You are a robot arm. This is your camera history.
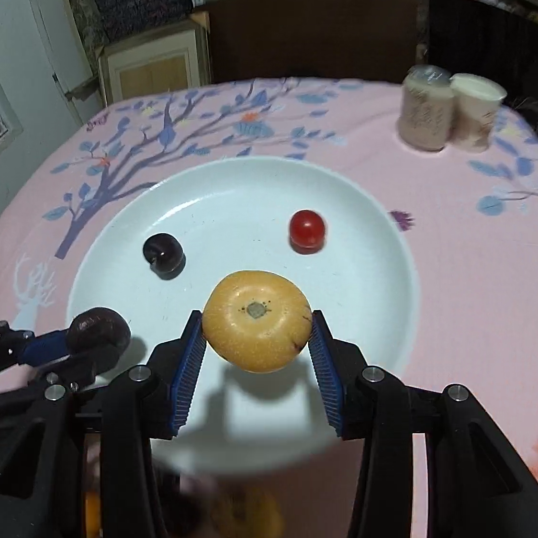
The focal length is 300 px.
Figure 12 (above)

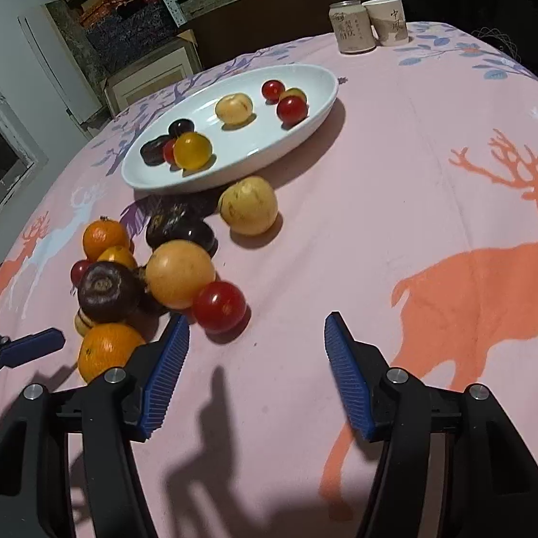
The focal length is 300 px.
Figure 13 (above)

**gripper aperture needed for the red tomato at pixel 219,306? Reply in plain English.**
The width across the red tomato at pixel 219,306 works out to 2.9 centimetres.

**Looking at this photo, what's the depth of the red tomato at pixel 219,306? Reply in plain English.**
Along the camera's viewing axis, the red tomato at pixel 219,306 is 15.0 centimetres out.

